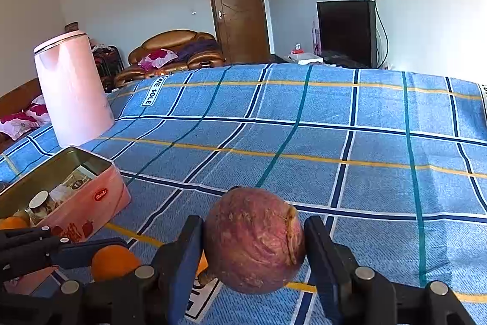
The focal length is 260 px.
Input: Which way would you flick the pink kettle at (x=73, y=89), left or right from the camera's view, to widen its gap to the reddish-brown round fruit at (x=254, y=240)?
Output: left
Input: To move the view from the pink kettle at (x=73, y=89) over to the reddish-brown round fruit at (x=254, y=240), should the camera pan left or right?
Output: right
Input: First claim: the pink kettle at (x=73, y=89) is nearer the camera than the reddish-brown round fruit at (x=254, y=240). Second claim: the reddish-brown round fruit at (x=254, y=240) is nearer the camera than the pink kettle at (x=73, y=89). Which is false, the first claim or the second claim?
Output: the first claim
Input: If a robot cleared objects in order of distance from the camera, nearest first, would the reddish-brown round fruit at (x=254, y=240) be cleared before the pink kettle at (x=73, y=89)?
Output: yes
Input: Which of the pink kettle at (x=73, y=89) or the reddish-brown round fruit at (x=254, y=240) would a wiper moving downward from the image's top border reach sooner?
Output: the pink kettle
